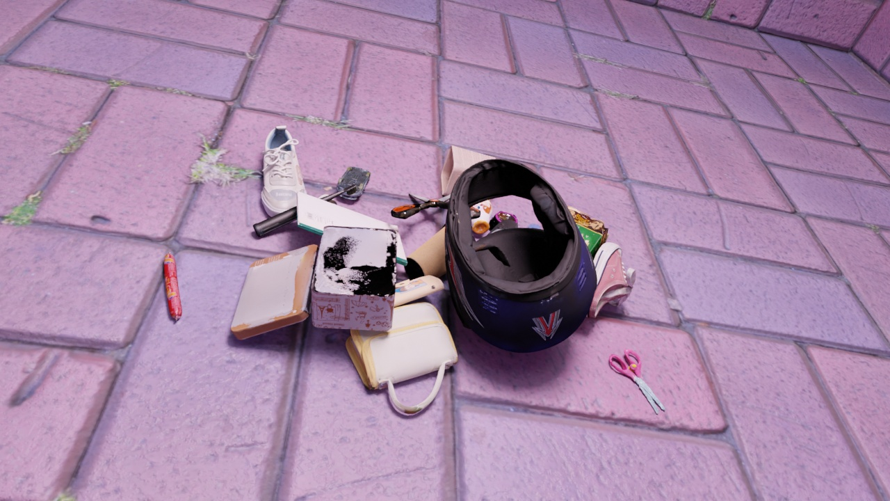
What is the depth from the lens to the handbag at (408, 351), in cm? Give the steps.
Opposite edges: (394, 308), (437, 392)
Physical size across the line of sight ≈ 15.2 cm
Size in the image = √((437 - 394)² + (392 - 308)²) = 94 px
Focal length ≈ 640 px
Distance = focal length · physical size / size in the image = 640 · 15.2 / 94 = 103.5 cm
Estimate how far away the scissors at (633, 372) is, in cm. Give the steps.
Opposite edges: (611, 355), (665, 410)
Physical size across the line of sight ≈ 13.7 cm
Size in the image = √((665 - 611)² + (410 - 355)²) = 77 px
Distance = focal length · physical size / size in the image = 640 · 13.7 / 77 = 113.9 cm
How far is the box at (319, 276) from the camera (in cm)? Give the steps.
Opposite edges: (241, 290), (395, 282)
Physical size across the line of sight ≈ 25.2 cm
Size in the image = √((395 - 241)² + (290 - 282)²) = 154 px
Distance = focal length · physical size / size in the image = 640 · 25.2 / 154 = 104.7 cm
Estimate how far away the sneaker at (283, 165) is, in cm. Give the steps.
Opposite edges: (272, 129), (285, 210)
Physical size across the line of sight ≈ 16.7 cm
Size in the image = √((285 - 272)² + (210 - 129)²) = 82 px
Distance = focal length · physical size / size in the image = 640 · 16.7 / 82 = 130.3 cm
